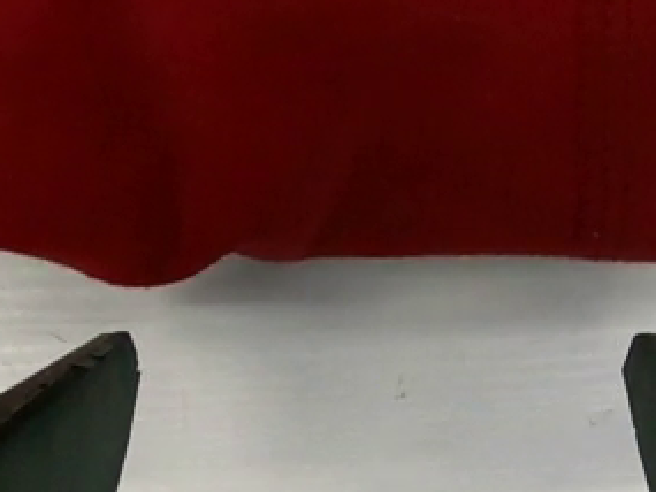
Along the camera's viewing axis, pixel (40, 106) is 13.3 cm out.
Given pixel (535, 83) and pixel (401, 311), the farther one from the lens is pixel (401, 311).
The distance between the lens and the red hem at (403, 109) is 13.2 cm.
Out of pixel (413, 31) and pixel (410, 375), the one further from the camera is pixel (410, 375).
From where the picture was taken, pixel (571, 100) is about 12.9 cm away.
